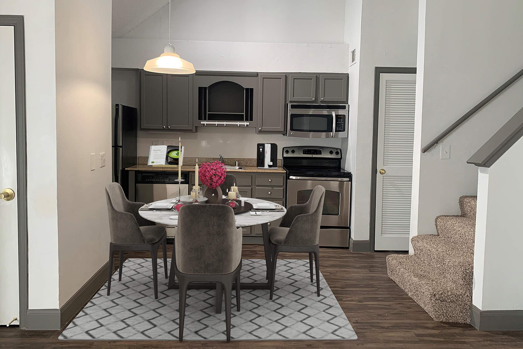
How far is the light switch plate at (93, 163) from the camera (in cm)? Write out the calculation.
Opposite edges: (93, 153), (93, 170)
Real size ≈ 14.3 cm
Apparent size = 170 − 153 = 17 px
Focal length ≈ 430 px
Distance from the camera = focal length × real size / apparent size = 430 × 14.3 / 17 = 361.7 cm
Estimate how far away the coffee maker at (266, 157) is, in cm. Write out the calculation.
Opposite edges: (266, 143), (266, 168)
Real size ≈ 32.4 cm
Apparent size = 168 − 143 = 25 px
Distance from the camera = focal length × real size / apparent size = 430 × 32.4 / 25 = 557.3 cm
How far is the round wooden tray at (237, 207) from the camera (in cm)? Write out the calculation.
Opposite edges: (221, 203), (252, 206)
Real size ≈ 25.6 cm
Apparent size = √((252 − 221)² + (206 − 203)²) = 31 px
Distance from the camera = focal length × real size / apparent size = 430 × 25.6 / 31 = 355.1 cm
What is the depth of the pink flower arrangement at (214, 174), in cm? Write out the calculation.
Opposite edges: (198, 174), (226, 174)
Real size ≈ 21.6 cm
Apparent size = 226 − 198 = 28 px
Distance from the camera = focal length × real size / apparent size = 430 × 21.6 / 28 = 331.7 cm
